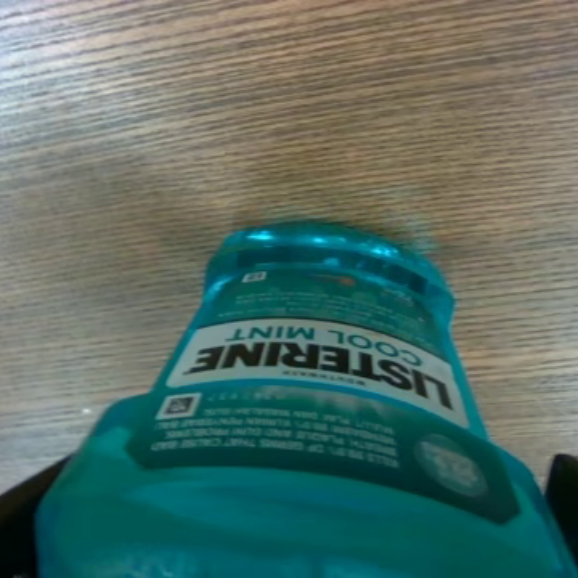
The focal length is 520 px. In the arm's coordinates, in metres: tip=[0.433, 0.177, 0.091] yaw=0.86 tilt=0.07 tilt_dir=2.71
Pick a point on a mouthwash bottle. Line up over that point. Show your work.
Mouthwash bottle: at (301, 463)
Going straight down, the gripper lands at: (329, 284)
Error right in the picture ≈ -0.002 m
Error up in the picture ≈ 0.018 m, after correcting for the viewing angle (in raw pixels, the point is below the landing spot)
Picture right, in the arm's axes = (cos(yaw), sin(yaw)) = (cos(0.86), sin(0.86)) = (0.652, 0.758)
Picture up, in the arm's axes = (-sin(yaw), cos(yaw)) = (-0.758, 0.652)
Move = error right × picture right + error up × picture up = -0.002 × (0.652, 0.758) + 0.018 × (-0.758, 0.652) = (-0.015, 0.010) m
Target = tip + move = (0.433, 0.177) + (-0.015, 0.010) = (0.418, 0.187) m
Length of the move = √((-0.015)² + 0.010²) = 0.018 m
Lined up before moving (within 0.02 m)? 0.018 < 0.02, so yes
